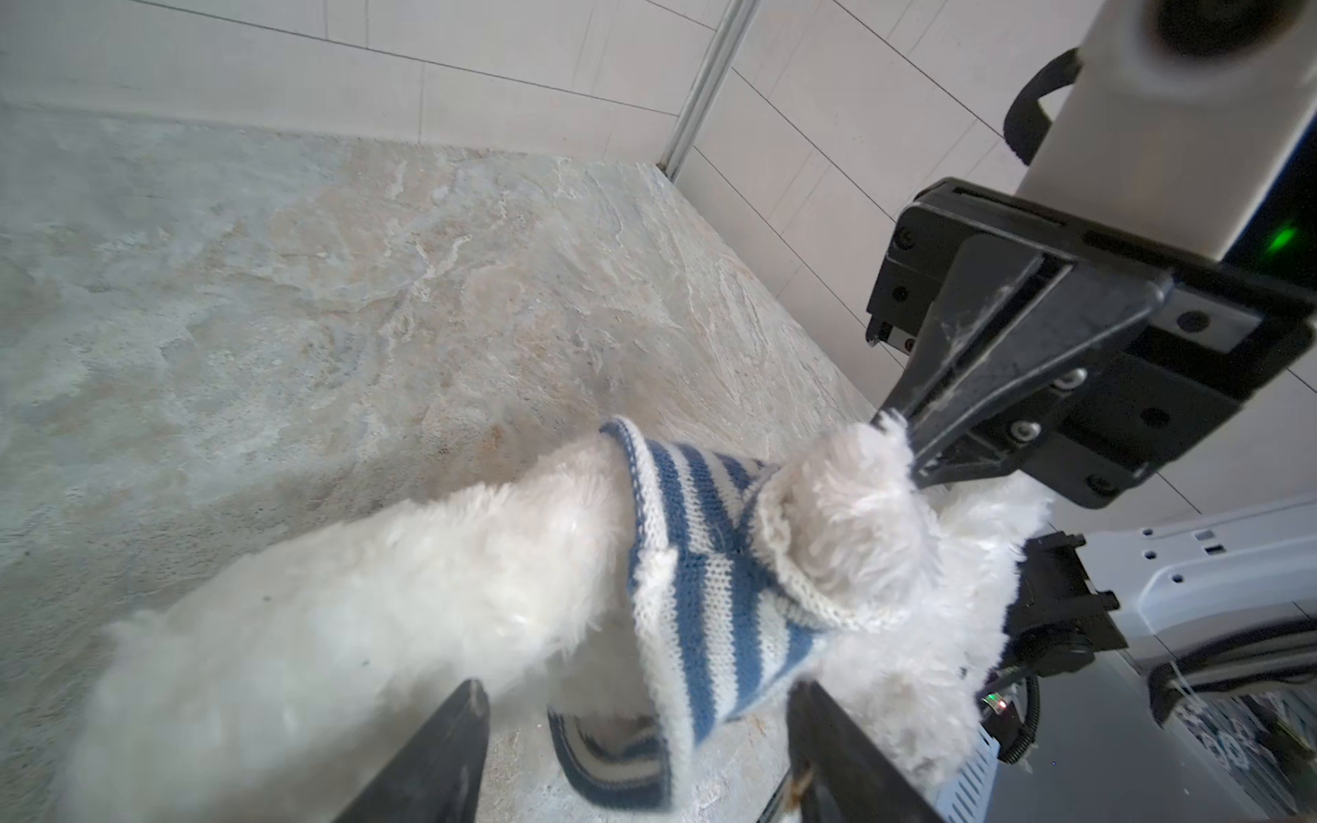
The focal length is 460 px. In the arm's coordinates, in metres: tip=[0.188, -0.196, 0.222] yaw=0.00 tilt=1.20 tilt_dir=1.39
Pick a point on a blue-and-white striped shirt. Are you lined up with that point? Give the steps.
Blue-and-white striped shirt: at (712, 570)
Going straight down, the gripper lands at: (464, 798)
Offset right in the picture ≈ 0.020 m
Offset up in the picture ≈ 0.028 m
Picture right, in the arm's axes = (cos(yaw), sin(yaw)) = (cos(0.00), sin(0.00)) = (1.000, 0.000)
Picture up, in the arm's axes = (-sin(yaw), cos(yaw)) = (0.000, 1.000)
Move = offset right × picture right + offset up × picture up = 0.020 × (1.000, 0.000) + 0.028 × (0.000, 1.000) = (0.020, 0.028) m
Goal = tip + move = (0.188, -0.196) + (0.020, 0.028) = (0.208, -0.168) m
Distance to move = √(0.020² + 0.028²) = 0.034 m
Lined up (within 0.02 m)? 0.034 ≥ 0.02, so no
